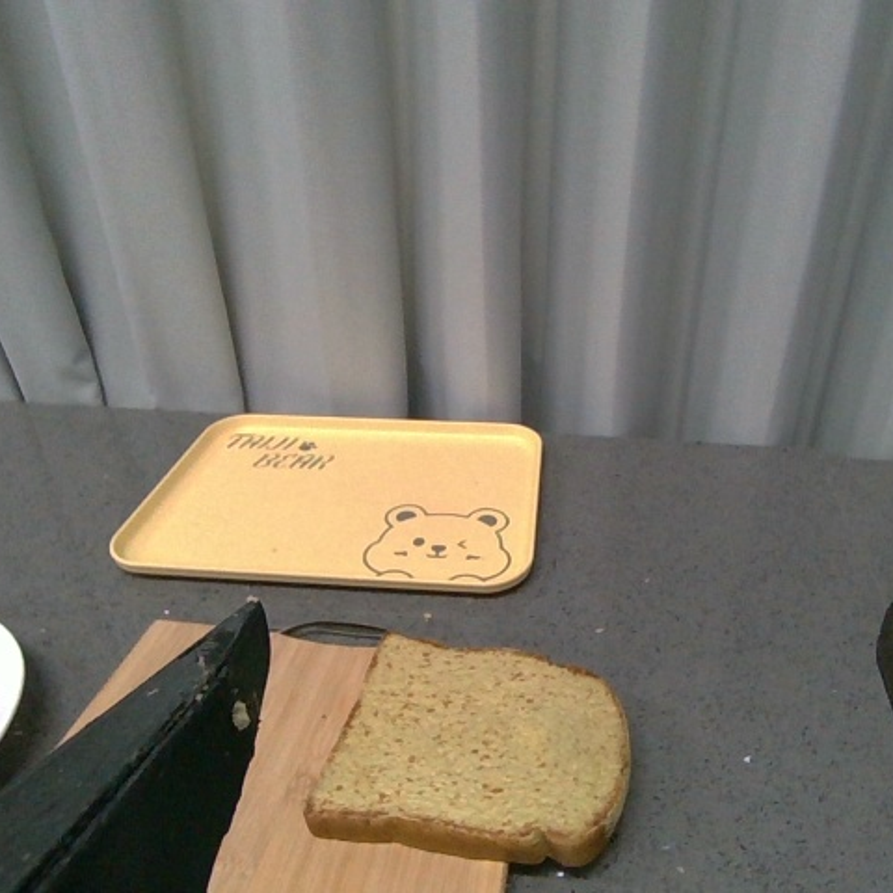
TCP delta to the top slice @ x=473, y=745: Left: 0.8 inches / down: 9.4 inches / forward: 6.7 inches.
